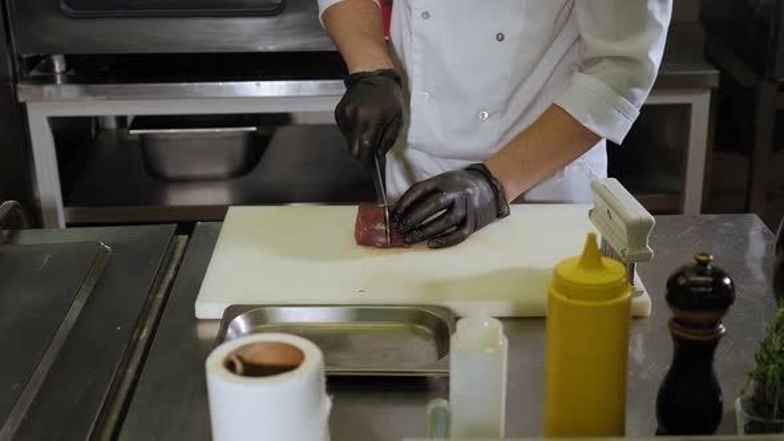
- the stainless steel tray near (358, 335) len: 1 ft
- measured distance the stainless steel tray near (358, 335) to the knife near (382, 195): 1 ft
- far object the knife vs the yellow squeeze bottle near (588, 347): The knife
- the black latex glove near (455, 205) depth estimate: 7 ft
